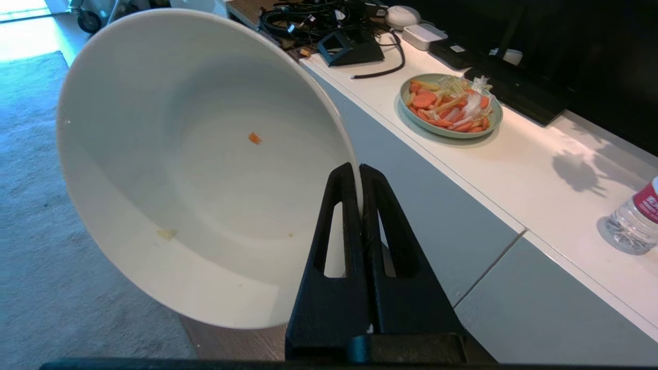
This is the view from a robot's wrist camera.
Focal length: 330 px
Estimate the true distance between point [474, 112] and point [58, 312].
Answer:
38.2 inches
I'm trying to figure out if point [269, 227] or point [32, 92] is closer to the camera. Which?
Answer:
point [269, 227]
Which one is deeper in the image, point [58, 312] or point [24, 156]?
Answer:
point [24, 156]
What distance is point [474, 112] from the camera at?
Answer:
23.5 inches
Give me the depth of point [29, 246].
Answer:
32.8 inches
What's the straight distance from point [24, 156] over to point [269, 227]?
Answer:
49.6 inches
